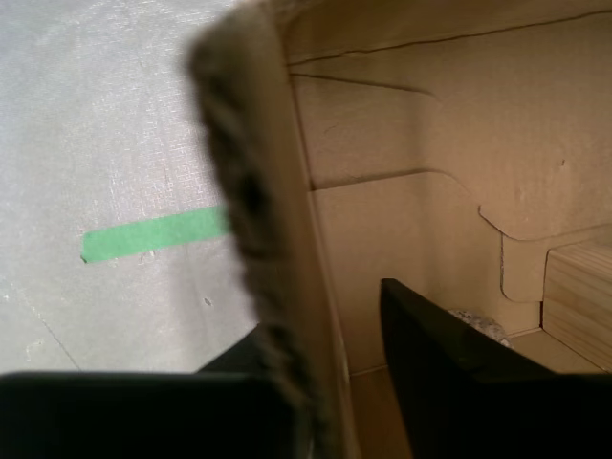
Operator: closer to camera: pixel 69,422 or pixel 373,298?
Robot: pixel 69,422
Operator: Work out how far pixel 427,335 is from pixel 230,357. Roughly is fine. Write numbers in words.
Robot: four centimetres
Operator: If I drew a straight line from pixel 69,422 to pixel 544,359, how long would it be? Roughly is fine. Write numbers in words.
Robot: twenty-four centimetres
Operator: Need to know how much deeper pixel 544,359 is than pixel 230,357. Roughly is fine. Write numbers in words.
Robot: fifteen centimetres
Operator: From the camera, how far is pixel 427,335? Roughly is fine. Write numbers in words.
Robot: seven centimetres
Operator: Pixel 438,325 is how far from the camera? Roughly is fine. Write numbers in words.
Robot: seven centimetres
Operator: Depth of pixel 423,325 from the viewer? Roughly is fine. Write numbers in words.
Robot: seven centimetres
